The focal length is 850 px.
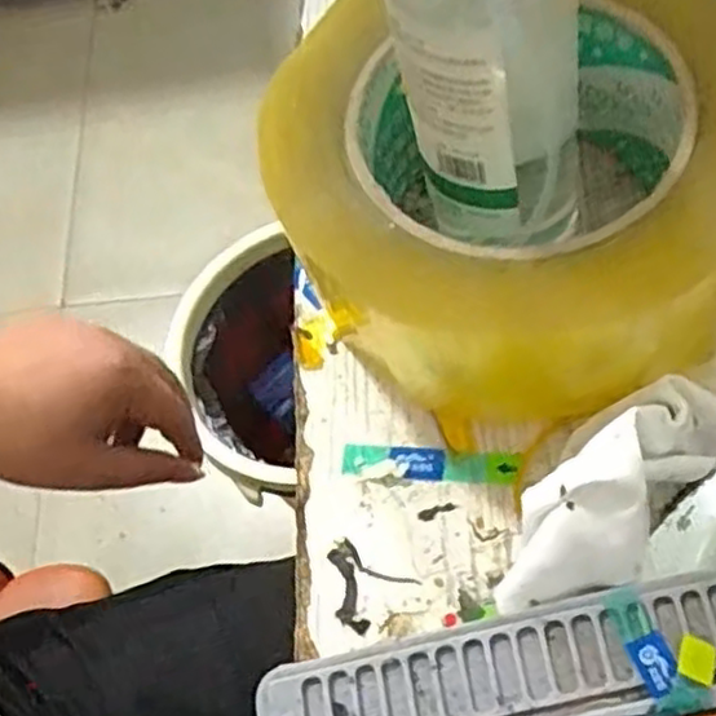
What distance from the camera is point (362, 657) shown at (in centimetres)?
19.6

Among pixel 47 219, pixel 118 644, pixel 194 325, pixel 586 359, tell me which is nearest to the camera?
pixel 586 359

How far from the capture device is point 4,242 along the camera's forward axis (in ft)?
4.454

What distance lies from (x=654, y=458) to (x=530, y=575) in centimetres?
4.1

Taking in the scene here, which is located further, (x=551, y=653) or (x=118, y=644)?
(x=118, y=644)

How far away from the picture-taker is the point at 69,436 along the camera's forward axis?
17.02 inches

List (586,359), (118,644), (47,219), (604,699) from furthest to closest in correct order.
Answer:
(47,219) → (118,644) → (586,359) → (604,699)

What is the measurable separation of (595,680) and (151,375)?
310mm

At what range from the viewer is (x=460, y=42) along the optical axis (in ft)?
0.574

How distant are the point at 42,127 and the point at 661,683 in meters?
1.392

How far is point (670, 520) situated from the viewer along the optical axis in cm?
20.0

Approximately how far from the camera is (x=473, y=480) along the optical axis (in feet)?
0.715

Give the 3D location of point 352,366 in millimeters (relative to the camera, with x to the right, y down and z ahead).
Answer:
(-1, 3, 239)

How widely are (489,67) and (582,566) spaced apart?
0.110m

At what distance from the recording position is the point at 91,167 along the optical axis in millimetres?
1377

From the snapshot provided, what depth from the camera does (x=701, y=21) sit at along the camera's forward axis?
212mm

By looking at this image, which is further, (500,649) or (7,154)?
(7,154)

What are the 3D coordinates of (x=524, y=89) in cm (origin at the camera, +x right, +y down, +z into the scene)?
(3.9, -6.1, 20.1)

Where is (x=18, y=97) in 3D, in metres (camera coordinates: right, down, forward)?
(-0.496, -0.377, 1.411)

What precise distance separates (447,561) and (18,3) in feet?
4.853

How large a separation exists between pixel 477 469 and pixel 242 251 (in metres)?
0.655

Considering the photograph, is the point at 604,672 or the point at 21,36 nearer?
the point at 604,672

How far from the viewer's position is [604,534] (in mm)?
186
